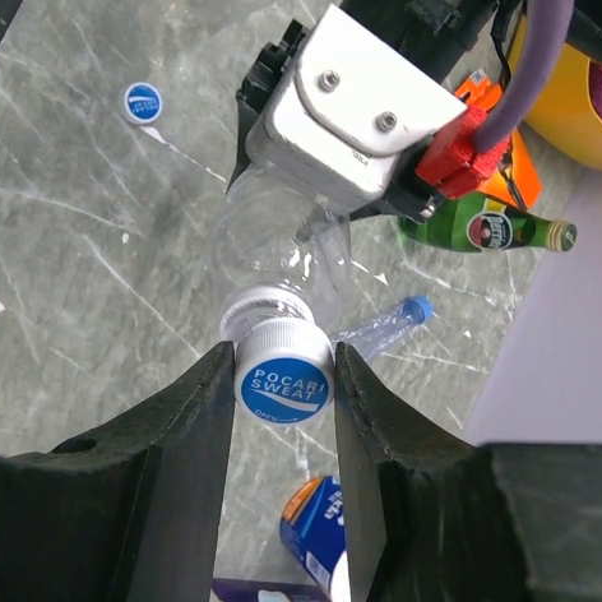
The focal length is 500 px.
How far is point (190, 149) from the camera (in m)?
0.42
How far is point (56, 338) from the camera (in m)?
0.40
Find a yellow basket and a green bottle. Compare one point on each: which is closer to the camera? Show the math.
Yellow basket: pixel (563, 116), depth ≈ 57.9 cm
Green bottle: pixel (472, 225), depth ≈ 49.2 cm
Comparison: 49.2 < 57.9
Closer to the camera: green bottle
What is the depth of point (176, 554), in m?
0.08
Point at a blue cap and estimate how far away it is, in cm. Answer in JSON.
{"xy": [417, 308], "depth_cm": 59.2}
